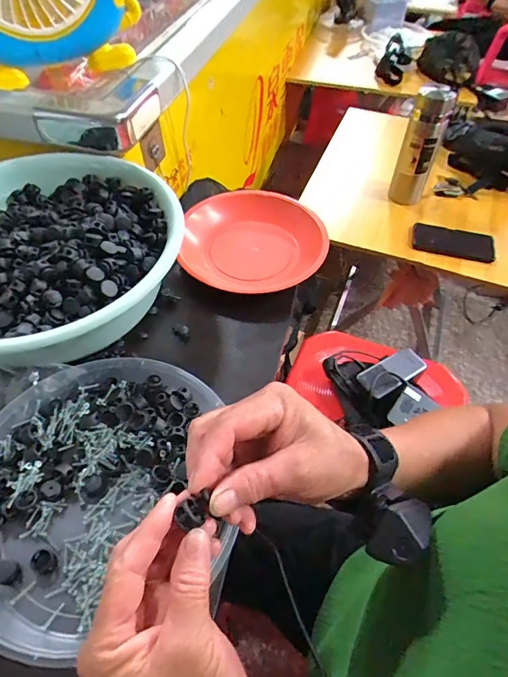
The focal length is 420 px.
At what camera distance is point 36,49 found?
58.0cm

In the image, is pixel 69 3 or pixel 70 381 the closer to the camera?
pixel 70 381

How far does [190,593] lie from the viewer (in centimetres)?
21.3

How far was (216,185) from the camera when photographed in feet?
2.730

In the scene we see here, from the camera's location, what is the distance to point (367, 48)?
1.677 metres

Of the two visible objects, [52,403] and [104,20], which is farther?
[104,20]

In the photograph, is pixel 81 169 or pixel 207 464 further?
pixel 81 169

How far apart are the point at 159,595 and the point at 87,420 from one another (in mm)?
196

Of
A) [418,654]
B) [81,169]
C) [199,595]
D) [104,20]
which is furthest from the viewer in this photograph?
[104,20]

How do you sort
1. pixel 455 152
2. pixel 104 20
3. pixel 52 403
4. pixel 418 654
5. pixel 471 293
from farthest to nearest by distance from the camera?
pixel 471 293 > pixel 455 152 > pixel 104 20 > pixel 52 403 > pixel 418 654

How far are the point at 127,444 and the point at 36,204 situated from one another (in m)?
0.339

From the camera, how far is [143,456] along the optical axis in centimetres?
37.8

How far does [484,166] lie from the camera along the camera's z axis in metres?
1.093

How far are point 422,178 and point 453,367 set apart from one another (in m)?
0.720

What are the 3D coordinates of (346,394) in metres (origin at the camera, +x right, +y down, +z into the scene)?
(0.160, 0.097, 0.731)

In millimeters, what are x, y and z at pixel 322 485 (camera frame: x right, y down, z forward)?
(41, 88, 251)

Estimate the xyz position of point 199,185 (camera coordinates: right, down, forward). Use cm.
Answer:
(-10.3, -29.1, 80.1)

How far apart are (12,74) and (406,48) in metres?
1.581

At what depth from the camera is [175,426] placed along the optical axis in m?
0.383

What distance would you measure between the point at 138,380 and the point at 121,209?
0.204m

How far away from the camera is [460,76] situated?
1.764m

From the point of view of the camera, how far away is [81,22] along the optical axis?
1.915 ft

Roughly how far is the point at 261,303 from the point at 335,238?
2.005ft
